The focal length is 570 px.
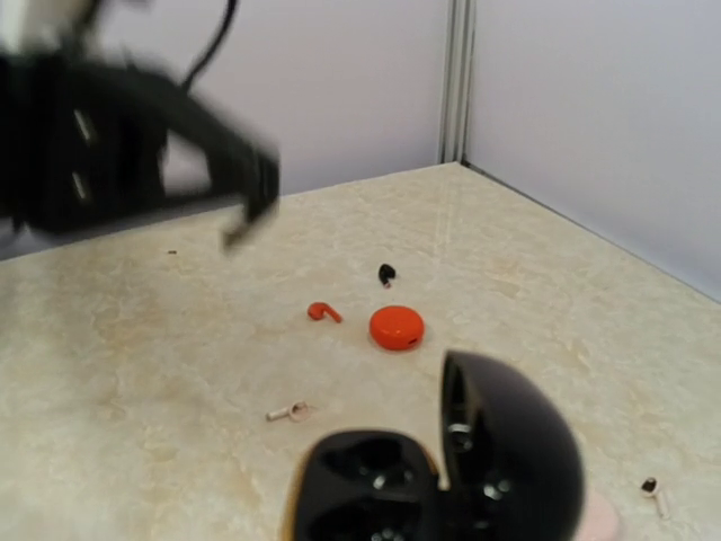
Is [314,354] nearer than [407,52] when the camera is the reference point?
Yes

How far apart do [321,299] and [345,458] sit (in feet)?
1.562

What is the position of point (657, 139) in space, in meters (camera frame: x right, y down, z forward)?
(0.358, -0.156, 0.624)

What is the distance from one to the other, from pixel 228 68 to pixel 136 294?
0.331 metres

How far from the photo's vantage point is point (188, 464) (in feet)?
1.264

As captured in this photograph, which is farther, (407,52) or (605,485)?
(407,52)

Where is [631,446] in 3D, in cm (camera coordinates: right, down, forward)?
(20.8, 13.2, 39.7)

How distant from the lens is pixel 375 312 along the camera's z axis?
0.518m

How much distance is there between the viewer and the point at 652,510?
0.347m

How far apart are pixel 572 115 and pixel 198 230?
1.680ft

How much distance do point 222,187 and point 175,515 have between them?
0.251 metres

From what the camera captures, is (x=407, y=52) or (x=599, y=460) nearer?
(x=599, y=460)

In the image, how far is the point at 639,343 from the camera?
0.505 meters

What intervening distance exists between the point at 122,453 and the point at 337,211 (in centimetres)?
44.2

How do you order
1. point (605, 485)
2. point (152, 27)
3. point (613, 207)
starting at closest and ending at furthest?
point (605, 485), point (152, 27), point (613, 207)

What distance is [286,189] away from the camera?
851 mm

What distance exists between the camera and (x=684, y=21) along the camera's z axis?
549mm

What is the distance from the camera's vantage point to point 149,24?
64.4 centimetres

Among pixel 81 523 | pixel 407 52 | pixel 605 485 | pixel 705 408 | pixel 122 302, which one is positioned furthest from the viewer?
pixel 407 52

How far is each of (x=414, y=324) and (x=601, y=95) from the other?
413 mm

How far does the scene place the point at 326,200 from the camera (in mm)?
779

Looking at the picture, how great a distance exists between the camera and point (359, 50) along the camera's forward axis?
2.635 ft

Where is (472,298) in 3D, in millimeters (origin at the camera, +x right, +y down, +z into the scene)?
(119, 28, 573)
